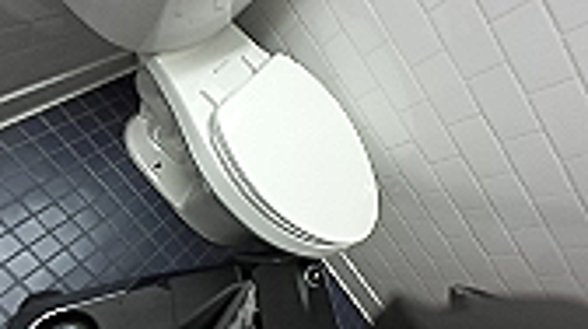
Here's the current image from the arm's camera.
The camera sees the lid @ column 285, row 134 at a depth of 64 cm.
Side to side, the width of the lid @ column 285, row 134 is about 42 cm.
